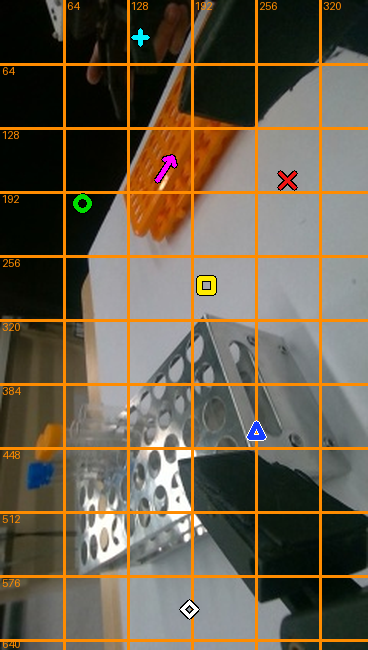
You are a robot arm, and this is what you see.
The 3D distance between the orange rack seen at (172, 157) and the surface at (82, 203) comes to 108.9 centimeters.
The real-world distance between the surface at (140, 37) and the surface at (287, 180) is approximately 22.0 centimeters.
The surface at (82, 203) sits 133.7 centimeters from the camera.
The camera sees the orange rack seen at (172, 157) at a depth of 37.1 centimeters.
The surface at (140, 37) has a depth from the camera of 33.4 centimeters.
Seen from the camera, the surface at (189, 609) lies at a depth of 27.5 centimeters.
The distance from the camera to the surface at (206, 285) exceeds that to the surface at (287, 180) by 6.7 centimeters.
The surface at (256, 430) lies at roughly 17.1 centimeters from the camera.
